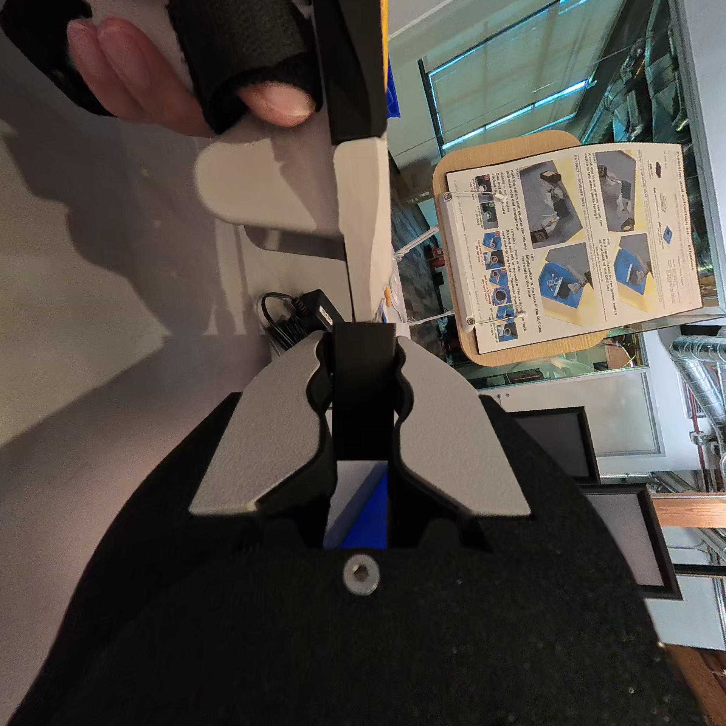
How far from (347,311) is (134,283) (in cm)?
25.7

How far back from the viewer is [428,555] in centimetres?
5.1

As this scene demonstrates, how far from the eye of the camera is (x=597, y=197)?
1.547 feet

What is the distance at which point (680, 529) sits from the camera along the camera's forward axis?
390.9cm

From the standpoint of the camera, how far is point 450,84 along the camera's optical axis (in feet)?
12.53

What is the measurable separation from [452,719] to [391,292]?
0.57 m

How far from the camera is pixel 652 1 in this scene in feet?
9.63

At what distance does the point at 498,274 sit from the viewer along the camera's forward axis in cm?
47.6

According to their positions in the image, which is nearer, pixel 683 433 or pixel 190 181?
pixel 190 181

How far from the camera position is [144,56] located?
0.09m

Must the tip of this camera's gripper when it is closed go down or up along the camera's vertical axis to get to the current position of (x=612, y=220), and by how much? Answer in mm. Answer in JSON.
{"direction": "up", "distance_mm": 213}

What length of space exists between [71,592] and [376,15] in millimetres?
206

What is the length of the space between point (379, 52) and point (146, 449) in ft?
0.57

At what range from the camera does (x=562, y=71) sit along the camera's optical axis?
158.28 inches

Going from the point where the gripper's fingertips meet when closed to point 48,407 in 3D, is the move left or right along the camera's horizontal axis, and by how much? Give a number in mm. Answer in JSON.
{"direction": "left", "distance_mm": 120}

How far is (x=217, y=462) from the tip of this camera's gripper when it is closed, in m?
0.09

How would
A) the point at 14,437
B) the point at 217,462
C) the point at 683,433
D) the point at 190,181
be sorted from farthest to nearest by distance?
1. the point at 683,433
2. the point at 190,181
3. the point at 14,437
4. the point at 217,462

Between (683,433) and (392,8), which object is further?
(683,433)

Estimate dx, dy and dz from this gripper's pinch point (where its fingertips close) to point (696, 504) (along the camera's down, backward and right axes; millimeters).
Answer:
(1069, -2128, 2485)

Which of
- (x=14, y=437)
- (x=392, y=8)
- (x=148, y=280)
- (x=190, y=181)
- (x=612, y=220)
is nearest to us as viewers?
(x=14, y=437)

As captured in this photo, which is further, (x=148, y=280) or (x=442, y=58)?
(x=442, y=58)

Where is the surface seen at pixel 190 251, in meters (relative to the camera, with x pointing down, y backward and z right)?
(-0.069, -0.188, -0.107)

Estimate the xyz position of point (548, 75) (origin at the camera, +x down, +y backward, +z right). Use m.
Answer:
(-3.791, -4.010, 2.437)

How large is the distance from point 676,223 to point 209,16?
73.7cm

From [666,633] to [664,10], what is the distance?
22.818ft

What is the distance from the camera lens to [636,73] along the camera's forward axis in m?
3.11

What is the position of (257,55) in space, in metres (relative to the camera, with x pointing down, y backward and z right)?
(-0.074, -0.074, -0.025)
